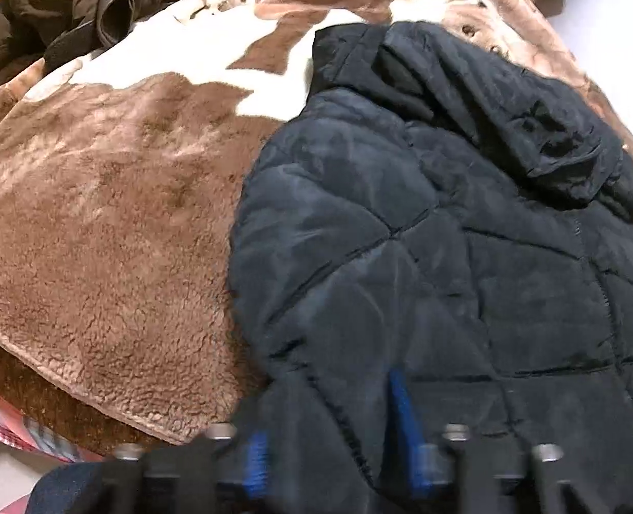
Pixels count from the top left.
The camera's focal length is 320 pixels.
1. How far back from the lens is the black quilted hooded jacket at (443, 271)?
Roughly 13.9 centimetres
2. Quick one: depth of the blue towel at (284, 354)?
Not found
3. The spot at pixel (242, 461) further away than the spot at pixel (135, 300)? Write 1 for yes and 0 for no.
0
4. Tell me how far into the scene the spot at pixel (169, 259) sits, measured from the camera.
Roughly 14.2 centimetres
